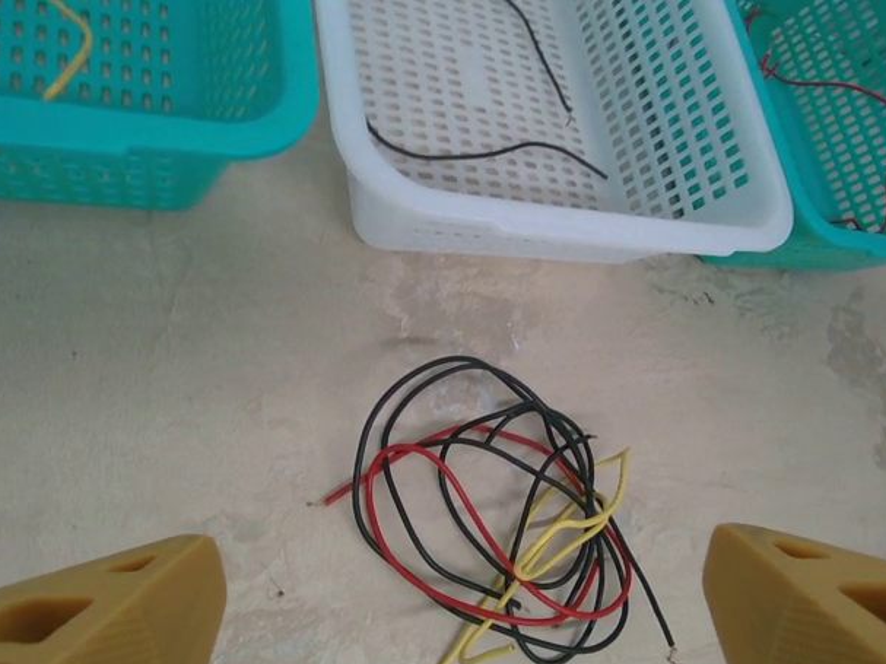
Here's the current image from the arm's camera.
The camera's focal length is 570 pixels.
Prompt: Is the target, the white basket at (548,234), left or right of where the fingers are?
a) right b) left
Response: a

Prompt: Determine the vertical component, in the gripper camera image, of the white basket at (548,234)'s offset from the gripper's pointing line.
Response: up by 0.3 inches

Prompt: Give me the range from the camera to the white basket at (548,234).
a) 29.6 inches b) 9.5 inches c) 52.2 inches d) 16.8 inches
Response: b

